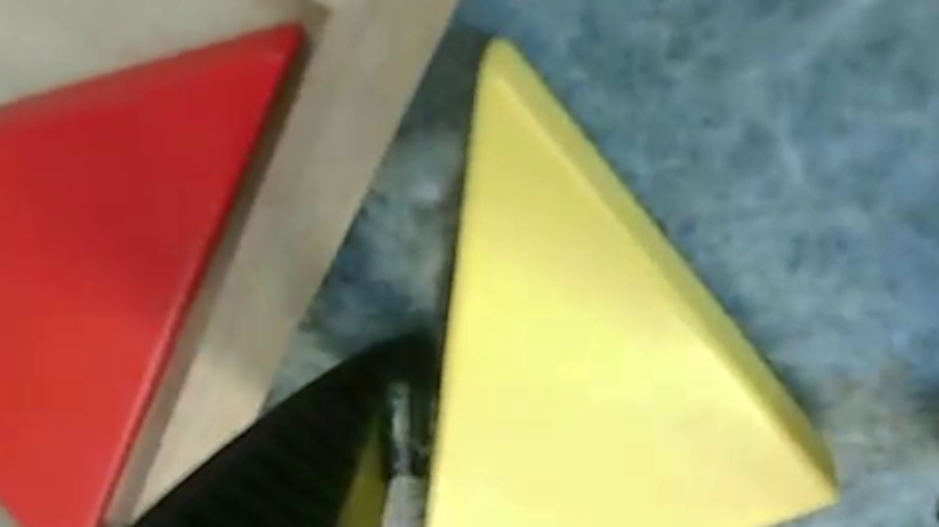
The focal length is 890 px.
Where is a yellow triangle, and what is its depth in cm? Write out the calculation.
Position in the image: (581, 371)
Endpoints: (443, 340), (776, 378)
Span in the image = √((776 − 443)² + (378 − 340)²) = 335 px
True span ≈ 3.9 cm
Depth = focal length × true span / span in the image = 890 × 3.9 / 335 = 10.4 cm
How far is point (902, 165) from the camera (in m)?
0.09
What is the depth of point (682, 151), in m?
0.09
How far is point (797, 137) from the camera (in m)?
0.09
